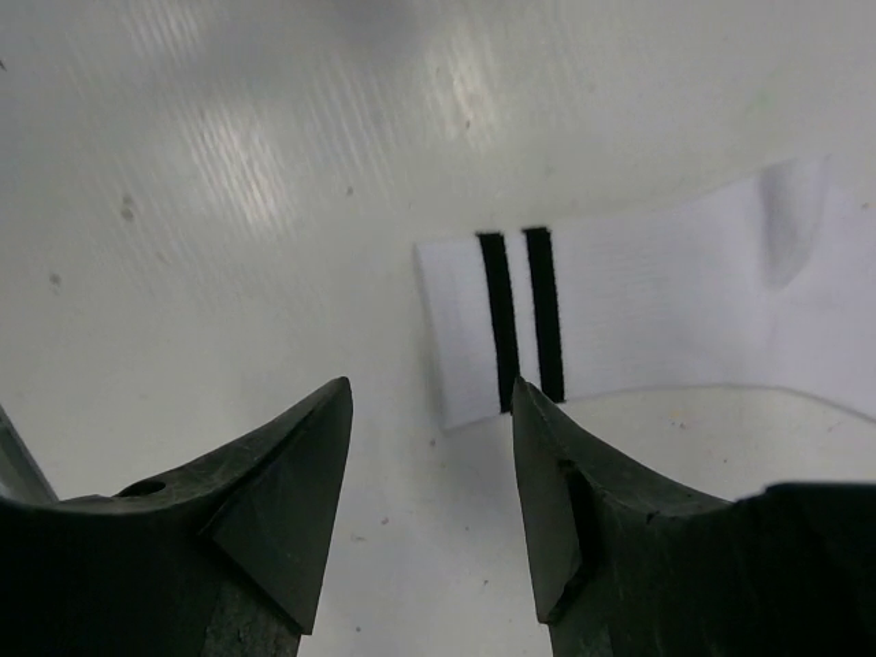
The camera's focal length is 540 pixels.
To separate the white ribbed fabric sock at (743, 286) from the gripper, is it good advice to move the white ribbed fabric sock at (743, 286) toward the camera image's left? -> No.
If the arm must approach the white ribbed fabric sock at (743, 286) from the side without crossing over the black strip at (494, 253) in the image, should it come from the left or right? -> Right.
